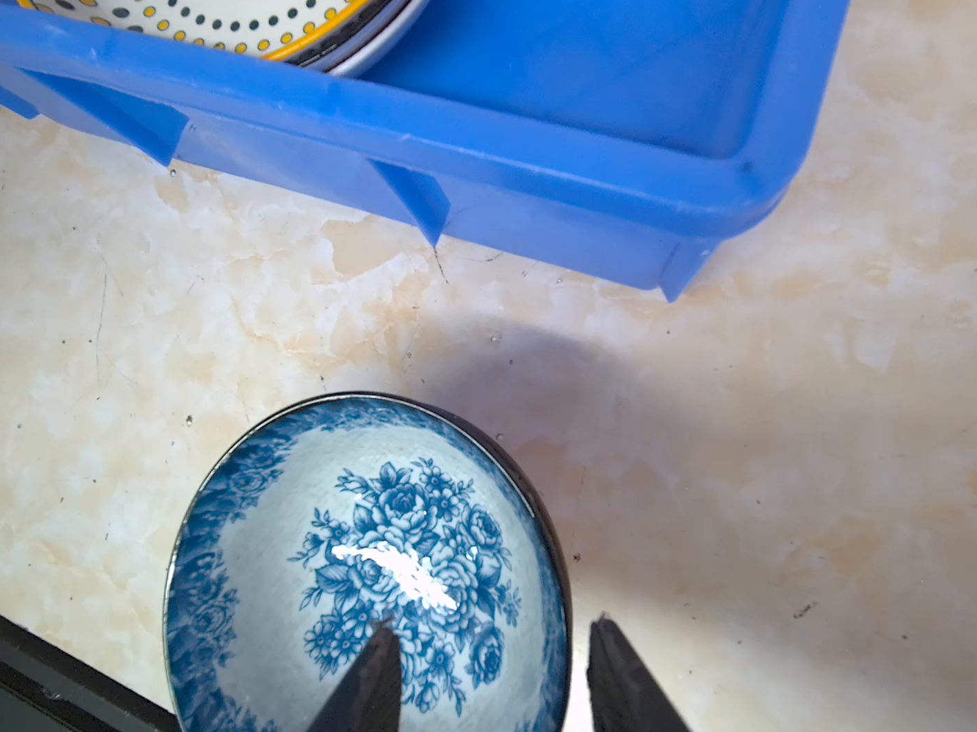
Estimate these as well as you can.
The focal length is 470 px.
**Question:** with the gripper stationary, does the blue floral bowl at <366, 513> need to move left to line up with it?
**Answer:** No

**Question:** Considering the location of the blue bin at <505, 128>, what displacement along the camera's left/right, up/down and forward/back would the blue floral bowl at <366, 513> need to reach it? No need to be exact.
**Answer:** 5cm to the right, 10cm up and 6cm back

